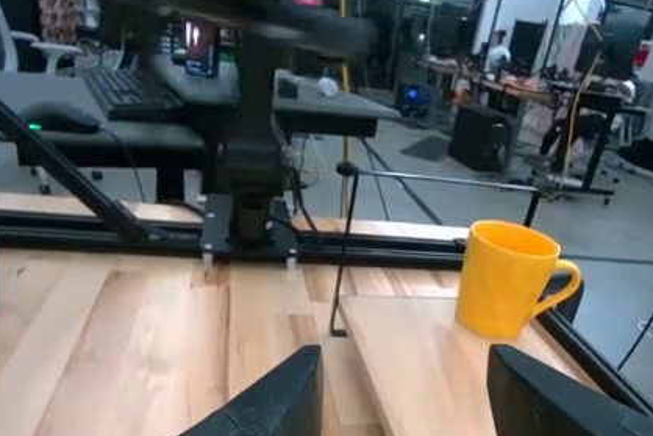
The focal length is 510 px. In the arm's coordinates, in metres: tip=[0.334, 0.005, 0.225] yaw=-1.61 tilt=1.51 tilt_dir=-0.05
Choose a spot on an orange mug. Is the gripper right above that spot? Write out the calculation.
Orange mug: at (511, 278)
Where the gripper would land: below the image
Error right in the image ~ 0.148 m
Error up in the image ~ 0.338 m
Image right, in the arm's axes = (cos(yaw), sin(yaw)) = (cos(-1.61), sin(-1.61)) = (-0.039, -0.999)
Image up, in the arm's axes = (-sin(yaw), cos(yaw)) = (0.999, -0.039)
Move = error right * image right + error up * image up = 0.148 * (-0.039, -0.999) + 0.338 * (0.999, -0.039) = (0.332, -0.161) m
New position = tip + move = (0.334, 0.005) + (0.332, -0.161) = (0.666, -0.156) m
Length of the move = sqrt(0.332**2 + (-0.161)**2) = 0.369 m
Lined up (within 0.02 m)? 0.369 >= 0.02, so no
